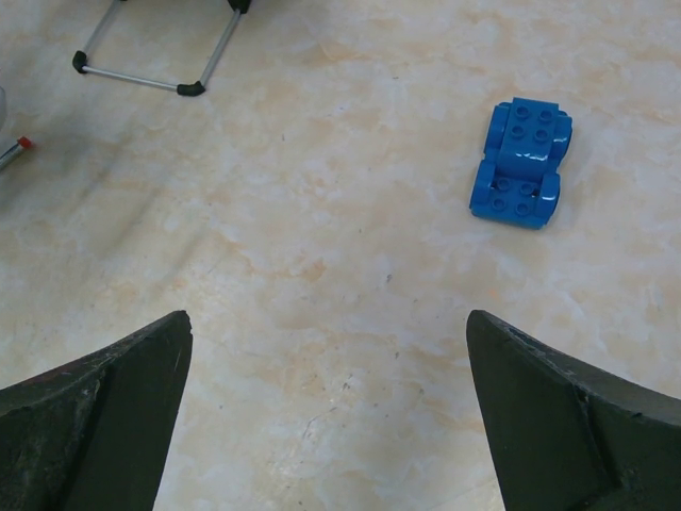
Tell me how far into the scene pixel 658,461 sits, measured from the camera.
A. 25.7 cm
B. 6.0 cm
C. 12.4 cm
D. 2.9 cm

B. 6.0 cm

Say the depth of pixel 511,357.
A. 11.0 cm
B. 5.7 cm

A. 11.0 cm

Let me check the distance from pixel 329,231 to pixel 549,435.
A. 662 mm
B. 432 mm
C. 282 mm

C. 282 mm

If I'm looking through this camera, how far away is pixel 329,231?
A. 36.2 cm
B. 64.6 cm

A. 36.2 cm

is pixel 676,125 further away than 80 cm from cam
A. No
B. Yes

A. No

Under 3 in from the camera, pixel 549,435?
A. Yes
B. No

B. No

